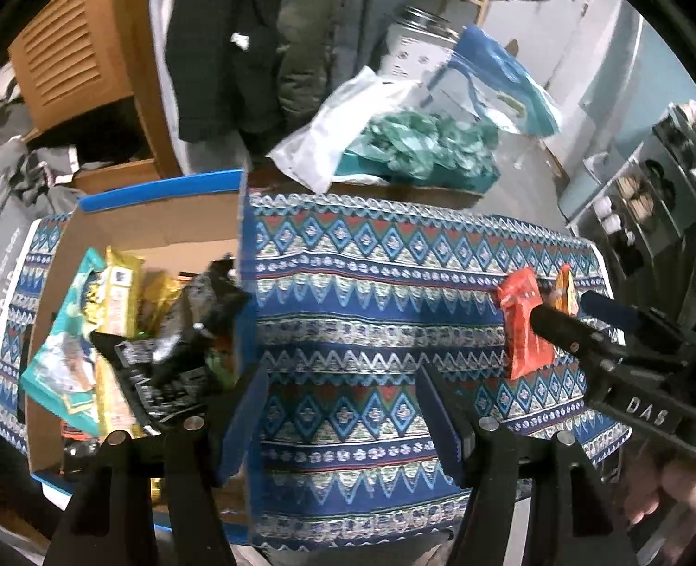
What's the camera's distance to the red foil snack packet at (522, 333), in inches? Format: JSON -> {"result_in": 12.5}
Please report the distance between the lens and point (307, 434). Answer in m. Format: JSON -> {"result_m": 0.236}
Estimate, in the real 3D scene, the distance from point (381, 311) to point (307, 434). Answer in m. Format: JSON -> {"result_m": 0.155}
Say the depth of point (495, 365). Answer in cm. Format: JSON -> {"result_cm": 32.1}
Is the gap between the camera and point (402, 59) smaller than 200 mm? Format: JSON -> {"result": false}
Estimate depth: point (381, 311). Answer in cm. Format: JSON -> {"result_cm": 31.9}
